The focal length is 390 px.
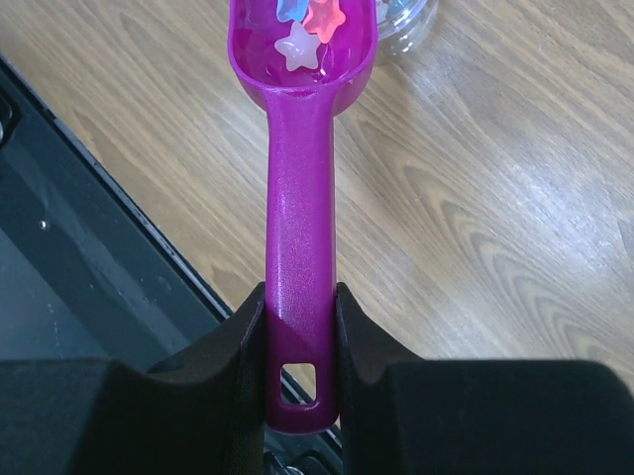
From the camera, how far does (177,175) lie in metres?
0.326

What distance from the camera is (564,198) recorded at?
0.811 ft

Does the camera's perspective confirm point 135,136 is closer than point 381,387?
No

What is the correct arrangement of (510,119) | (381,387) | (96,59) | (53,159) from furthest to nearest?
(53,159)
(96,59)
(510,119)
(381,387)

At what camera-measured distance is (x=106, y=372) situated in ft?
0.120

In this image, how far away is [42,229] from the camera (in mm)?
378

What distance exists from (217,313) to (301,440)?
13.4 centimetres

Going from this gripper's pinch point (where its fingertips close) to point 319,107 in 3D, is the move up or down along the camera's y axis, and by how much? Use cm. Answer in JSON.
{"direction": "up", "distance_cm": 6.5}

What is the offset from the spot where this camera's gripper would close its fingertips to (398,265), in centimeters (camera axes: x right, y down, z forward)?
(6.4, 0.0, 13.7)

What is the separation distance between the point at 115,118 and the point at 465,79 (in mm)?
284

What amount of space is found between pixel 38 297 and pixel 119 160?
0.181m

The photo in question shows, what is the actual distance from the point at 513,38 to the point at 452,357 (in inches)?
8.64

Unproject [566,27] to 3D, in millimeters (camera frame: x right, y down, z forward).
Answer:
(148, -128, 231)

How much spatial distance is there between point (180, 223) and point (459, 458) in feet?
1.089

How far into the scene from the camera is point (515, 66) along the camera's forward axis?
0.242m

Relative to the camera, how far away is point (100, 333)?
1.251ft

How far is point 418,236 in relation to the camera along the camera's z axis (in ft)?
0.912

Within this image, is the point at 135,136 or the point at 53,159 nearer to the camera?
the point at 135,136

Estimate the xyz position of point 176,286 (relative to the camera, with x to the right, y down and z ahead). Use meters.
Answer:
(-0.128, 0.042, 0.349)

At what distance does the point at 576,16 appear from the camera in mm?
228

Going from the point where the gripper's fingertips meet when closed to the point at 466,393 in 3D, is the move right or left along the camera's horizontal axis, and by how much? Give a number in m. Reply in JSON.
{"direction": "right", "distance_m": 0.018}

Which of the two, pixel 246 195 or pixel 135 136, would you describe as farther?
pixel 135 136

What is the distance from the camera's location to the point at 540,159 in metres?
0.247

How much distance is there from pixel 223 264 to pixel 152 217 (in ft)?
0.258

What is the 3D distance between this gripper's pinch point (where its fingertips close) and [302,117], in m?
0.064

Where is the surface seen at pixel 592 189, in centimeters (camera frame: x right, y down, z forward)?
(17.2, -3.2, 24.2)

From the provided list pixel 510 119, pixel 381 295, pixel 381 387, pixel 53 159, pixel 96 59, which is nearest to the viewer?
pixel 381 387
